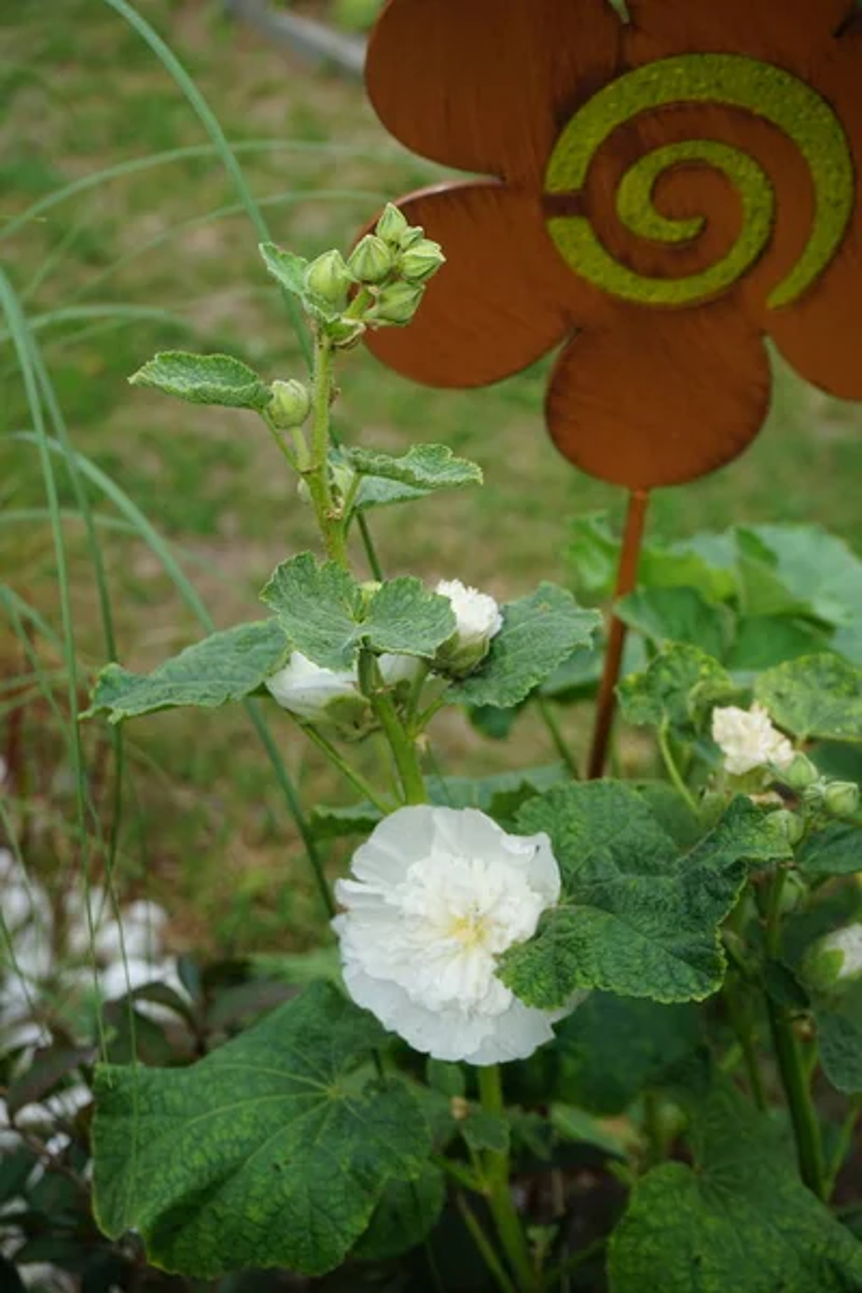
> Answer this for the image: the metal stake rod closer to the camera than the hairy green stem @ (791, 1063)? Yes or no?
No.
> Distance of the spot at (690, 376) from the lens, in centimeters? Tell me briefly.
The spot at (690, 376) sits 117.7 centimetres from the camera.
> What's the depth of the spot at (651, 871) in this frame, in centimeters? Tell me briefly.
The spot at (651, 871) appears at a camera distance of 97.5 centimetres.
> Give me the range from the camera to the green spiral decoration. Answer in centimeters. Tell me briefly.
From the lens, the green spiral decoration is about 111.0 centimetres away.
